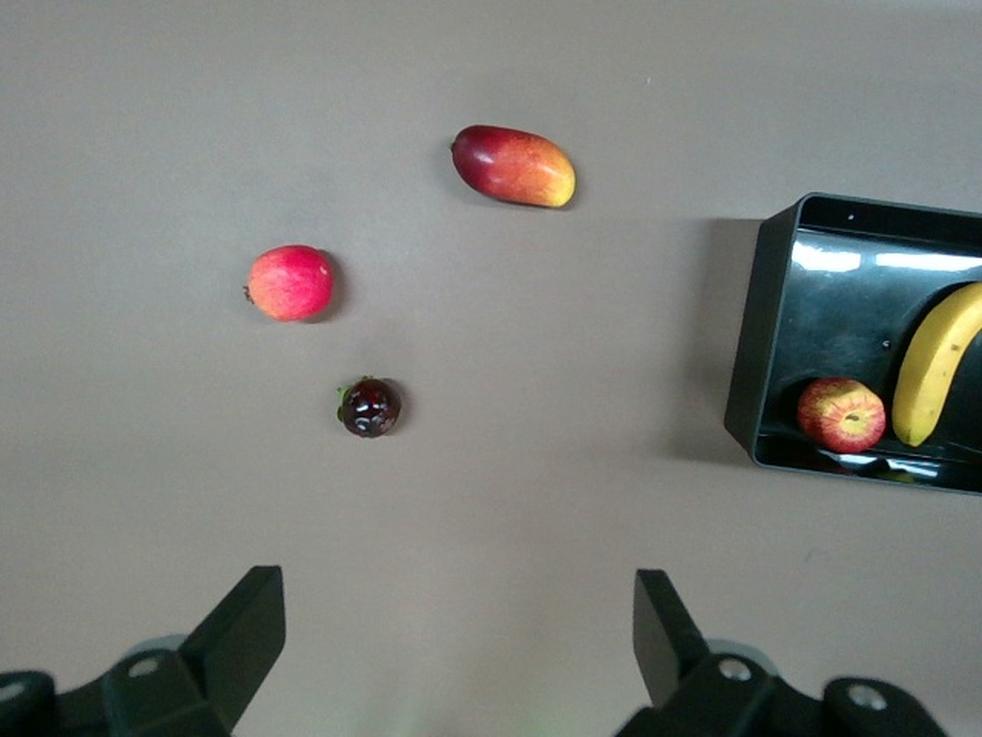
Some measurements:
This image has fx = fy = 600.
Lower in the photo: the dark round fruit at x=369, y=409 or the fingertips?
The fingertips are lower in the photo.

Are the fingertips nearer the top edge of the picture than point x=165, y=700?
Yes.

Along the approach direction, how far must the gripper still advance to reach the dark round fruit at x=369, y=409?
The dark round fruit at x=369, y=409 is 42.8 cm ahead.

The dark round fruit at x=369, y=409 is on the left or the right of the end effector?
That's left.

